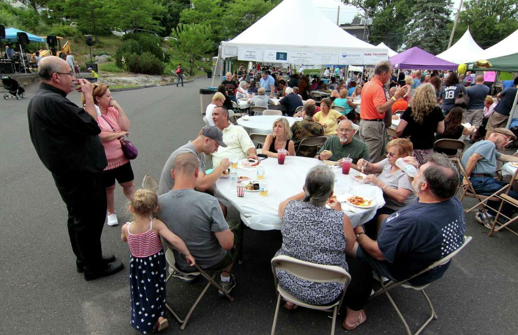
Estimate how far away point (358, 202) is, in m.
2.555
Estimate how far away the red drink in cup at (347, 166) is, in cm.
327.3
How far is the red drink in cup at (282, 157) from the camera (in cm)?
352.5
